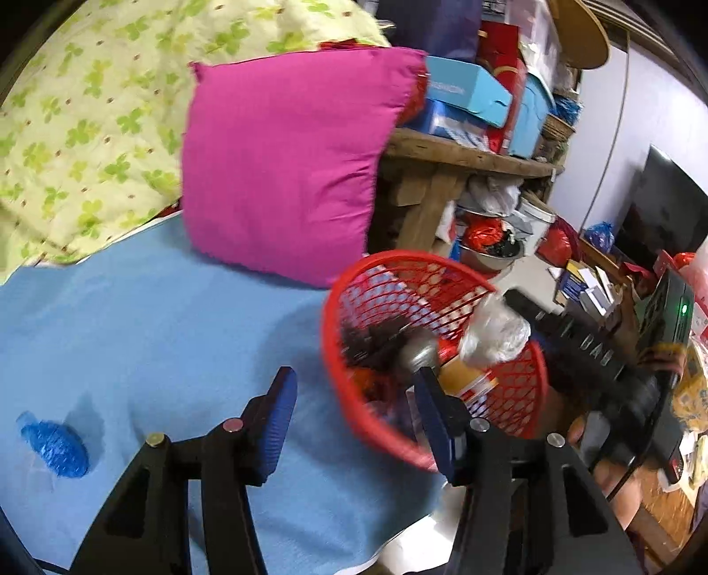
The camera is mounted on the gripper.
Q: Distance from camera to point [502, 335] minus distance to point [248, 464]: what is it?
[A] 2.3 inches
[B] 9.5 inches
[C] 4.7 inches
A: [C]
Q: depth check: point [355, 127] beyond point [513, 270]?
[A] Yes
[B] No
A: [B]
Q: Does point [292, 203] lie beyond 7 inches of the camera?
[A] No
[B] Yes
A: [B]
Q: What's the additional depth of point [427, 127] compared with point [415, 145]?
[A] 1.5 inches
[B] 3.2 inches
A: [B]
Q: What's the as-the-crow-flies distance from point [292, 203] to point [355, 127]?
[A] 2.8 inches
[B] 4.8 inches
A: [B]
